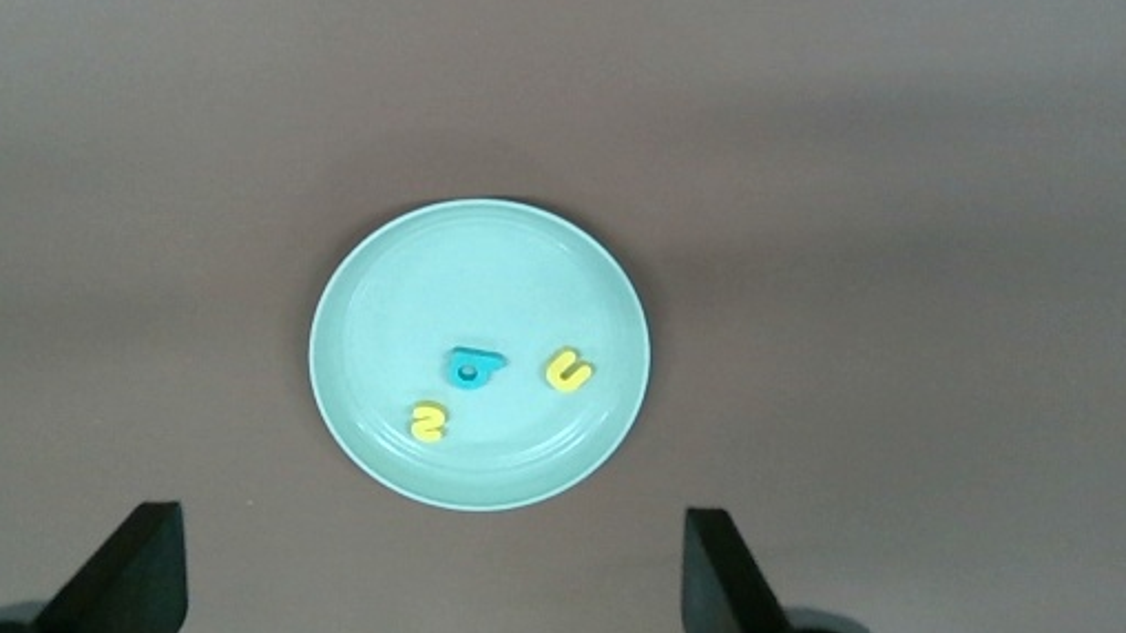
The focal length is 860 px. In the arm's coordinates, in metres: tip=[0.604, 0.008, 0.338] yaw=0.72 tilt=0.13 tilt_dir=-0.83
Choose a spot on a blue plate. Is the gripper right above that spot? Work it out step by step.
Blue plate: pixel (481, 339)
Spot straight below the gripper: (471, 175)
Gap right in the image ≈ 0.004 m
Gap up in the image ≈ -0.100 m
Image right, in the arm's axes = (cos(yaw), sin(yaw)) = (cos(0.72), sin(0.72)) = (0.752, 0.659)
Image up, in the arm's axes = (-sin(yaw), cos(yaw)) = (-0.659, 0.752)
Move = gap right × image right + gap up × image up = 0.004 × (0.752, 0.659) + (-0.100) × (-0.659, 0.752) = (0.069, -0.073) m
Target = tip + move = (0.604, 0.008) + (0.069, -0.073) = (0.673, -0.065) m
Distance to move = √(0.069² + (-0.073)²) = 0.100 m
Lined up (within 0.02 m)? 0.100 ≥ 0.02, so no
